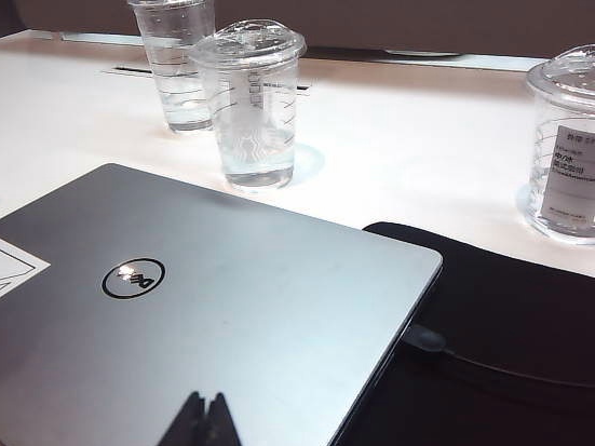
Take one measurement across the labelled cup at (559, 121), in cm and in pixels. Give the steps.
Physical size ~ 12.2 cm
Endpoints: (559, 55), (559, 239)
Apparent size = 239 - 55 = 184 px
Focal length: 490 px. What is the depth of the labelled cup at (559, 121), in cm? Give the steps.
Depth = focal length * physical size / apparent size = 490 * 12.2 / 184 = 32.5 cm
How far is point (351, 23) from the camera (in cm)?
69.7
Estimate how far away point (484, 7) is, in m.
0.608
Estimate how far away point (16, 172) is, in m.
0.516
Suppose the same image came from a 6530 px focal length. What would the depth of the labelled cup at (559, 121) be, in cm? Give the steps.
Depth = focal length * physical size / apparent size = 6530 * 12.2 / 184 = 433.0 cm
